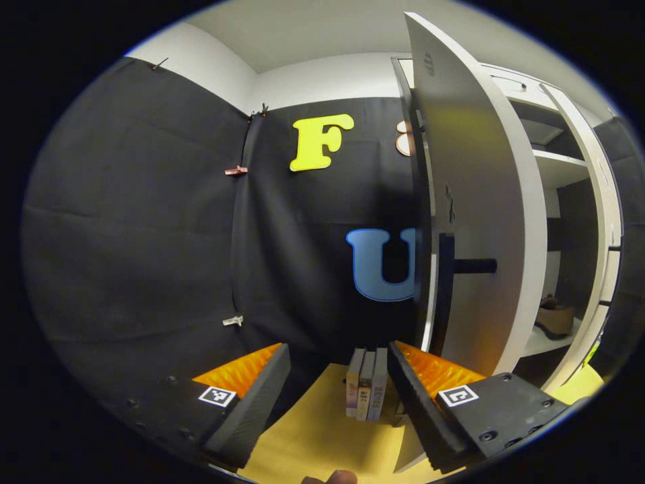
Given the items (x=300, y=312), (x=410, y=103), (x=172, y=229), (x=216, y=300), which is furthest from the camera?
(x=300, y=312)

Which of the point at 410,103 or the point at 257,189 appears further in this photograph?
the point at 257,189

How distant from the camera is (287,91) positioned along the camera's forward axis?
0.91 meters

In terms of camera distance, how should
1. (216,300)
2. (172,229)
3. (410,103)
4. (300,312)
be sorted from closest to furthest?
(410,103)
(172,229)
(216,300)
(300,312)

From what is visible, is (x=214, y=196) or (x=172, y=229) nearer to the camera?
(x=172, y=229)

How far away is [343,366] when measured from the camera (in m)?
0.79

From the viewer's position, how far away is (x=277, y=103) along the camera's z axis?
91.4 centimetres

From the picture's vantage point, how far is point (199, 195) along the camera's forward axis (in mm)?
674

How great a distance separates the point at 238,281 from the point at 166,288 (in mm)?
321

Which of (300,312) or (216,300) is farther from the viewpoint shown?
(300,312)

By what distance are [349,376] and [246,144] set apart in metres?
1.10

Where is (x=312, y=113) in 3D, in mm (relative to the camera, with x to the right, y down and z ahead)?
(-61, -701, 860)

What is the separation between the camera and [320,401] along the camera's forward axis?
51.3 centimetres

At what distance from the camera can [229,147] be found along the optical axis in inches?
31.46

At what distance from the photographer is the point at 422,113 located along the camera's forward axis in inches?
11.69

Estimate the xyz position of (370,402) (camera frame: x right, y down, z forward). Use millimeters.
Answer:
(115, 480, 405)

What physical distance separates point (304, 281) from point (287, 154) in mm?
626

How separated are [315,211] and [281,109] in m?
0.66

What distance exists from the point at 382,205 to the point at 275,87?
3.416ft

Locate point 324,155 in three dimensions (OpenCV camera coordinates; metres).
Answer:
(0.004, -0.419, 0.851)

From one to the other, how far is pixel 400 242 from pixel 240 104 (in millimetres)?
1217

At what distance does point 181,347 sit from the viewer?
0.51m

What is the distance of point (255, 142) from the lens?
889 mm
